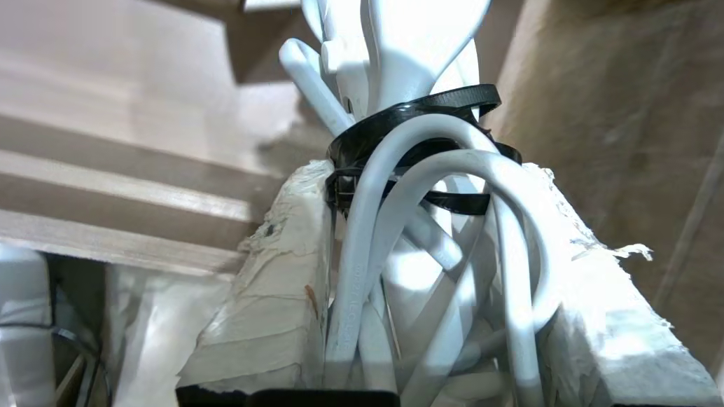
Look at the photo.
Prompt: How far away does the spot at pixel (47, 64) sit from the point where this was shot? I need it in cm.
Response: Maybe 40.1 cm.

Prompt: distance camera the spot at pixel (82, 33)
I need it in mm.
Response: I'd estimate 398 mm.

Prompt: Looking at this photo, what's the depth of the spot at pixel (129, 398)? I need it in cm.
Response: 76.6 cm from the camera.

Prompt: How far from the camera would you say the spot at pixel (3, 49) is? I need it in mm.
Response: 392 mm or so.

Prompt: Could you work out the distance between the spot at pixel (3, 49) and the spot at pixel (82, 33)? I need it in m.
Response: 0.064 m

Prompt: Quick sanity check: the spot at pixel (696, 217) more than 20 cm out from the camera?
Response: Yes.

